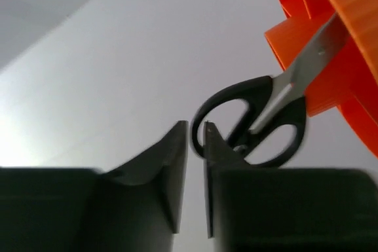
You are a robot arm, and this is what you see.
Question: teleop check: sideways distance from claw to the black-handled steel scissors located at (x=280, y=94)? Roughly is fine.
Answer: right: 47 mm

